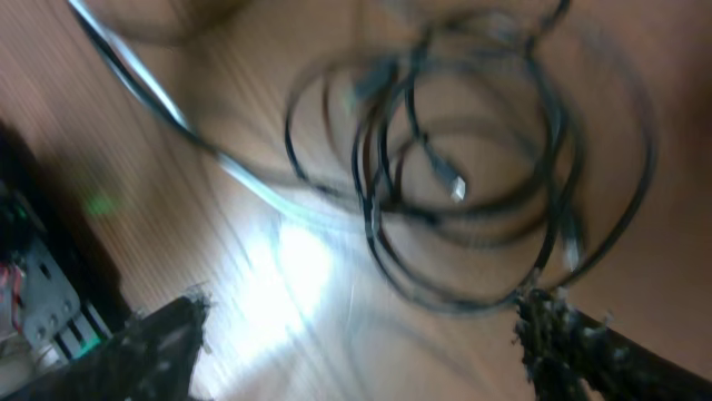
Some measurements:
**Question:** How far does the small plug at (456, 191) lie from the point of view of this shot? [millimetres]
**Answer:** 244

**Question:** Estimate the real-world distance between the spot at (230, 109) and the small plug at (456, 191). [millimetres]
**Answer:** 183

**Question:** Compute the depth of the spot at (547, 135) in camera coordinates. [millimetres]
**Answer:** 229

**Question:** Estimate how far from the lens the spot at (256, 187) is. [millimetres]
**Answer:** 281

